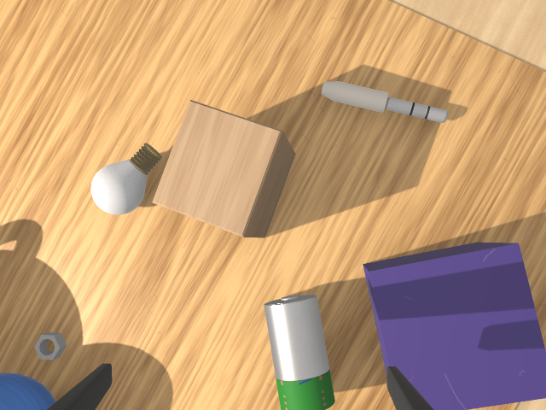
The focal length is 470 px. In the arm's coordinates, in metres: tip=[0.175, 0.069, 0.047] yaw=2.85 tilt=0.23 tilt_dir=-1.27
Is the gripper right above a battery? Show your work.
Battery: pixel (299, 353)
Where the gripper would land: (275, 337)
Offset right in the image ~ 0.011 m
Offset up in the image ~ -0.006 m
Image right, in the arm's axes = (cos(yaw), sin(yaw)) = (cos(2.85), sin(2.85)) = (-0.958, 0.287)
Image up, in the arm's axes = (-sin(yaw), cos(yaw)) = (-0.287, -0.958)
Move = offset right * image right + offset up * image up = 0.011 * (-0.958, 0.287) + (-0.006) * (-0.287, -0.958) = (-0.009, 0.009) m
Target = tip + move = (0.175, 0.069) + (-0.009, 0.009) = (0.166, 0.078) m
Length of the move = sqrt((-0.009)**2 + 0.009**2) = 0.013 m
Lined up (within 0.02 m)? 0.013 < 0.02, so yes
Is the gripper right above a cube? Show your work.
Cube: pixel (461, 325)
Where the gripper would land: (275, 337)
Offset right in the image ~ 0.074 m
Offset up in the image ~ 0.014 m
Image right, in the arm's axes = (cos(yaw), sin(yaw)) = (cos(2.85), sin(2.85)) = (-0.958, 0.287)
Image up, in the arm's axes = (-sin(yaw), cos(yaw)) = (-0.287, -0.958)
Move = offset right * image right + offset up * image up = 0.074 * (-0.958, 0.287) + 0.014 * (-0.287, -0.958) = (-0.075, 0.008) m
Target = tip + move = (0.175, 0.069) + (-0.075, 0.008) = (0.100, 0.077) m
Length of the move = sqrt((-0.075)**2 + 0.008**2) = 0.075 m
Lined up (within 0.02 m)? 0.075 >= 0.02, so no
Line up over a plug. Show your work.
Plug: pixel (379, 101)
Where the gripper would land: (275, 337)
Offset right in the image ~ 0.049 m
Offset up in the image ~ 0.113 m
Image right, in the arm's axes = (cos(yaw), sin(yaw)) = (cos(2.85), sin(2.85)) = (-0.958, 0.287)
Image up, in the arm's axes = (-sin(yaw), cos(yaw)) = (-0.287, -0.958)
Move = offset right * image right + offset up * image up = 0.049 * (-0.958, 0.287) + 0.113 * (-0.287, -0.958) = (-0.079, -0.094) m
Target = tip + move = (0.175, 0.069) + (-0.079, -0.094) = (0.096, -0.025) m
Length of the move = sqrt((-0.079)**2 + (-0.094)**2) = 0.123 m
Lined up before moving (within 0.02 m)? 0.123 >= 0.02, so no
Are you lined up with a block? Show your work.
Block: pixel (225, 171)
Where the gripper would land: (275, 337)
Offset right in the image ~ -0.016 m
Offset up in the image ~ 0.072 m
Image right, in the arm's axes = (cos(yaw), sin(yaw)) = (cos(2.85), sin(2.85)) = (-0.958, 0.287)
Image up, in the arm's axes = (-sin(yaw), cos(yaw)) = (-0.287, -0.958)
Move = offset right * image right + offset up * image up = -0.016 * (-0.958, 0.287) + 0.072 * (-0.287, -0.958) = (-0.005, -0.074) m
Target = tip + move = (0.175, 0.069) + (-0.005, -0.074) = (0.170, -0.005) m
Length of the move = sqrt((-0.005)**2 + (-0.074)**2) = 0.074 m
Lined up (within 0.02 m)? 0.074 >= 0.02, so no
